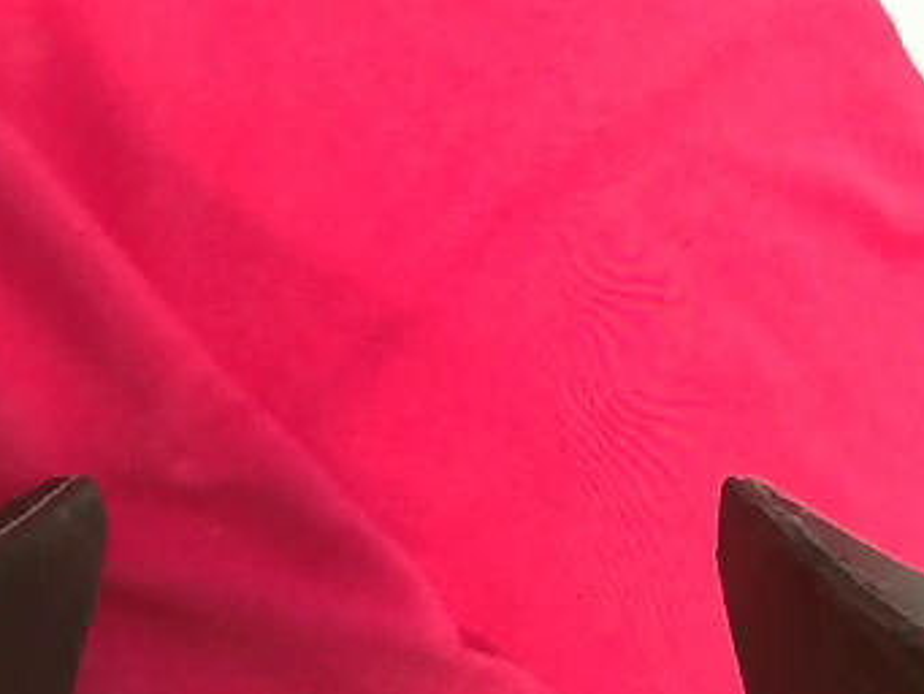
- the red fabric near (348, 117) distance (gripper tips) (centimeters): 7.2
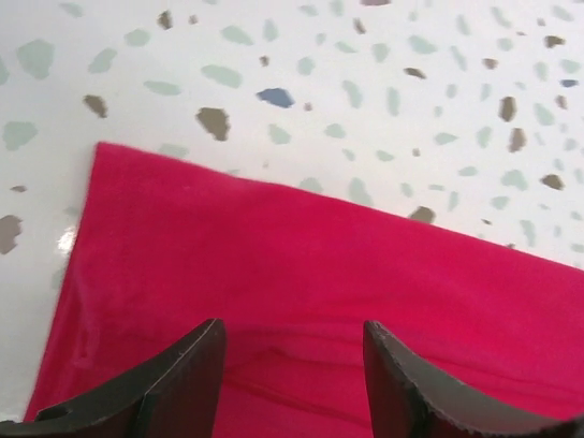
- the red fabric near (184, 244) distance (gripper tips) (centimeters): 8.4
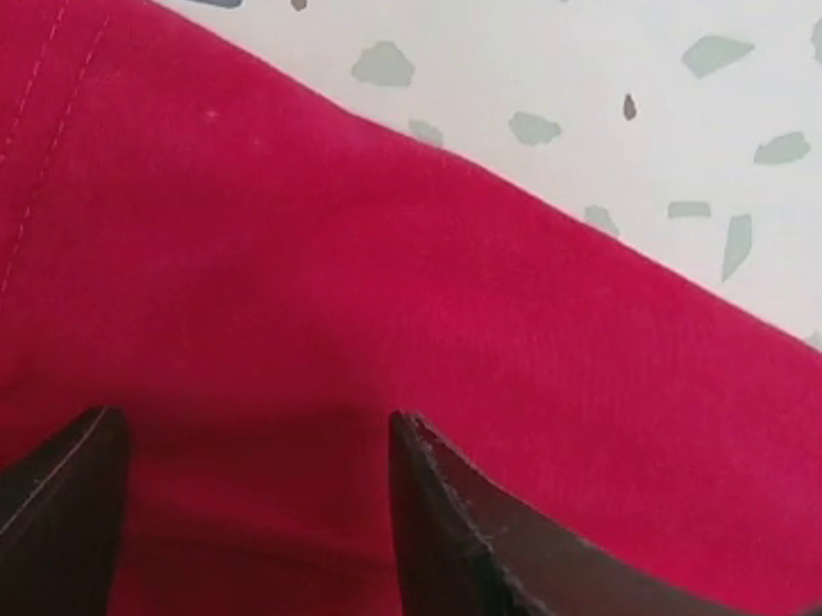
- the red fabric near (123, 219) distance (gripper tips) (centimeters): 4.1
